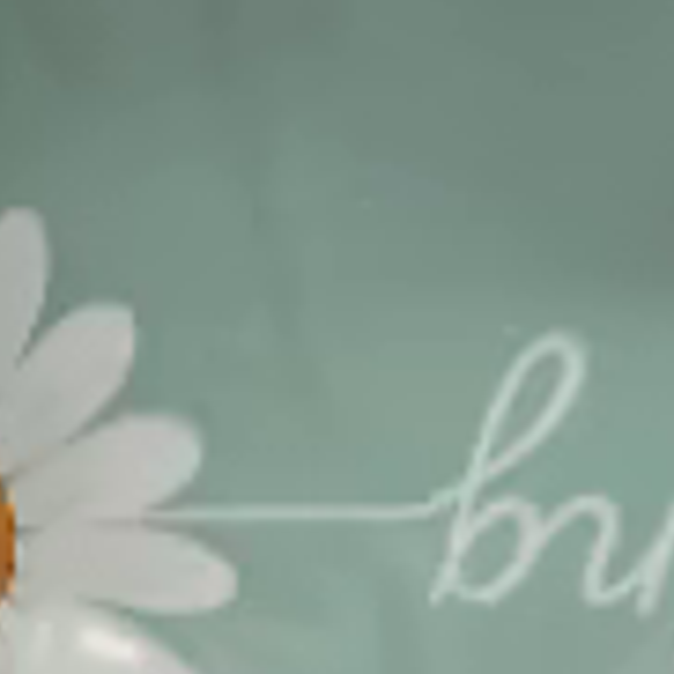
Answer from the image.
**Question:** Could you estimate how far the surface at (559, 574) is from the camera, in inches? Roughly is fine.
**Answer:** 9

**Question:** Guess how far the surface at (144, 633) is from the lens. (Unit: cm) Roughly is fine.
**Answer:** 28

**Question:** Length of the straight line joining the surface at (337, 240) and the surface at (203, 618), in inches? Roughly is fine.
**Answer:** 3

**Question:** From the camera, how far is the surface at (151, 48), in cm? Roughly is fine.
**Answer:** 24

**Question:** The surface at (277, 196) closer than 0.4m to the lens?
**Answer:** Yep.

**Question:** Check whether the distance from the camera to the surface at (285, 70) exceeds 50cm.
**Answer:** Nope.

